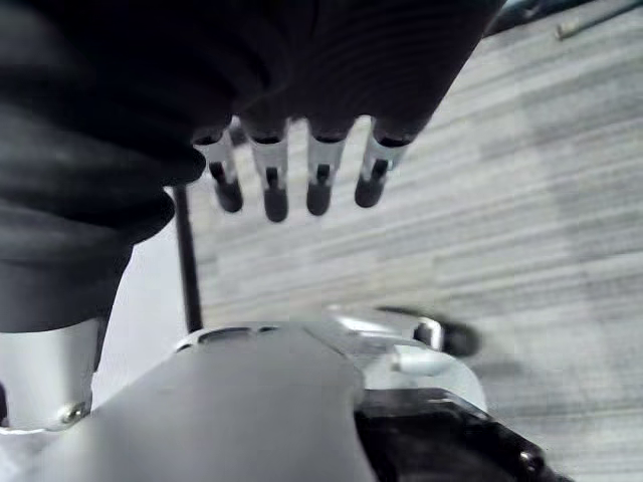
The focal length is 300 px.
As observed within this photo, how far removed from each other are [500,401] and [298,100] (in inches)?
21.80

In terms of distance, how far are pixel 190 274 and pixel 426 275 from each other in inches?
21.05

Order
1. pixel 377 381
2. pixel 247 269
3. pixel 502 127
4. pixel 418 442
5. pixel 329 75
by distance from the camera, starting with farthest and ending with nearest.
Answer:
1. pixel 247 269
2. pixel 502 127
3. pixel 377 381
4. pixel 418 442
5. pixel 329 75

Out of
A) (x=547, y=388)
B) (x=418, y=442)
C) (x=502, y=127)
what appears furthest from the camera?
(x=502, y=127)

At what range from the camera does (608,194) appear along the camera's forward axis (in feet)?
1.522

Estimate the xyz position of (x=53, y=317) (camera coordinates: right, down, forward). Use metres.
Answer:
(-0.055, 0.014, 0.063)

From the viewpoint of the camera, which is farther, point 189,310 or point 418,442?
point 189,310

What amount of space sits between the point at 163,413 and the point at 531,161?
24.38 inches

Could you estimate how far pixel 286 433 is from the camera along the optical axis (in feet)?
0.291

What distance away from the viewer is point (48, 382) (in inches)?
4.03

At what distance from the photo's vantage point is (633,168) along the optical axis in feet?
1.504

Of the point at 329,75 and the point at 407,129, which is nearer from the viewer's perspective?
the point at 329,75

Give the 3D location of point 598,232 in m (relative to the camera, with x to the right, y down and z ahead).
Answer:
(0.432, -0.029, 0.457)

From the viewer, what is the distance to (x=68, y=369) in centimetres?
10.2

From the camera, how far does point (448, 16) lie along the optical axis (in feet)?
0.230

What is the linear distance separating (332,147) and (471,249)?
1.484ft

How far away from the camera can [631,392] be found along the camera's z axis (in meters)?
0.414

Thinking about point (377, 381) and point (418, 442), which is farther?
point (377, 381)

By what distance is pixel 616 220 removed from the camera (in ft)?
1.487

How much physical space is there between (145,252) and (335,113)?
0.662 m

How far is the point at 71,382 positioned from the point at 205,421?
5.6cm

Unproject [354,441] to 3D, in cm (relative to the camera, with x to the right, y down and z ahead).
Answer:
(1.2, 5.8, 9.2)

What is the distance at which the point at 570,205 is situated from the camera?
0.475m
